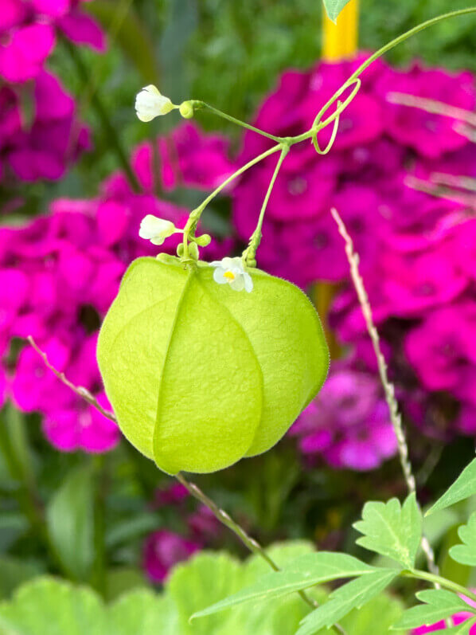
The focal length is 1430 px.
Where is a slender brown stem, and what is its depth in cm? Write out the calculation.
Pixel: (382, 374)
Endpoints: (334, 208), (436, 571)
Size in pixels = √((436 − 334)² + (571 − 208)²) = 377 px
Actual size ≈ 6.4 cm
Distance = focal length × actual size ÷ size in pixels = 1430 × 6.4 ÷ 377 = 24.3 cm
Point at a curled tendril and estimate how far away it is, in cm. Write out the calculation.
Pixel: (334, 114)
Endpoints: (314, 148), (355, 77)
Size in pixels = √((355 − 314)² + (148 − 77)²) = 82 px
Actual size ≈ 1.1 cm
Distance = focal length × actual size ÷ size in pixels = 1430 × 1.1 ÷ 82 = 19.2 cm
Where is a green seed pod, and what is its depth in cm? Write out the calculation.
Pixel: (207, 362)
Endpoints: (97, 356), (326, 369)
Size in pixels = √((326 − 97)² + (369 − 356)²) = 229 px
Actual size ≈ 3.1 cm
Distance = focal length × actual size ÷ size in pixels = 1430 × 3.1 ÷ 229 = 19.4 cm
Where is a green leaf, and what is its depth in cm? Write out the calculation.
Pixel: (295, 578)
Endpoints: (192, 617), (373, 567)
Size in pixels = √((373 − 192)² + (617 − 567)²) = 188 px
Actual size ≈ 2.6 cm
Distance = focal length × actual size ÷ size in pixels = 1430 × 2.6 ÷ 188 = 19.8 cm
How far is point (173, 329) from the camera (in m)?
0.187
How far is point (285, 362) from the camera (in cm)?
19.2
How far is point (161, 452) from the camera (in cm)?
19.6
